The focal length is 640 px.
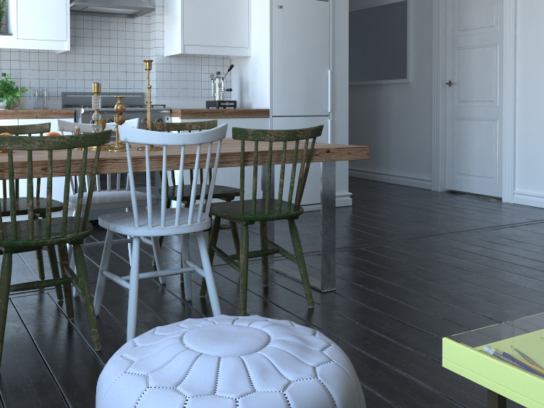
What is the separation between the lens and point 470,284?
333cm

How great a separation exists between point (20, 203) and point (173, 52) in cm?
248

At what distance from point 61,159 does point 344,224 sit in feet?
9.56

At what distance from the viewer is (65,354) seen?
243 centimetres

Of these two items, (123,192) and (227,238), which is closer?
(123,192)

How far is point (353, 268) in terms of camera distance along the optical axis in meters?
3.64

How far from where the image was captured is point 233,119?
5.04m

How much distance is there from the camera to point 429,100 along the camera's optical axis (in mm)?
6723

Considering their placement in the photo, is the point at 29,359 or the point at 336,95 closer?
the point at 29,359

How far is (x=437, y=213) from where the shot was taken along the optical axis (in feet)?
17.8

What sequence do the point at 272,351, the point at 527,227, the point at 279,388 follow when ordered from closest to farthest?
the point at 279,388 < the point at 272,351 < the point at 527,227

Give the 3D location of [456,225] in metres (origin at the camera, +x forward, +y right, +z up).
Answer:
(4.89, 1.39, -0.16)

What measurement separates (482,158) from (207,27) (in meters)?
3.00

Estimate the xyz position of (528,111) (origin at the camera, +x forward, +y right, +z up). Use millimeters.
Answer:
(5678, 2303, 833)

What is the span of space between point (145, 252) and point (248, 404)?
112 inches

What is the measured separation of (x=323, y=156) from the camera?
115 inches

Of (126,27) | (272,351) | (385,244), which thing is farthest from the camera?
(126,27)

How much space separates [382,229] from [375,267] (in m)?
1.08

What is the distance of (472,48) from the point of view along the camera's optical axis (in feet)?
20.4

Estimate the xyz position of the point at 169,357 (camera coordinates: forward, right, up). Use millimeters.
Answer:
(1439, -223, -329)

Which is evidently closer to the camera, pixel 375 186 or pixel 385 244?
pixel 385 244

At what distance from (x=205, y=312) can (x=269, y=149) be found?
0.79 metres

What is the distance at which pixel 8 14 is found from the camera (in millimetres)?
4761
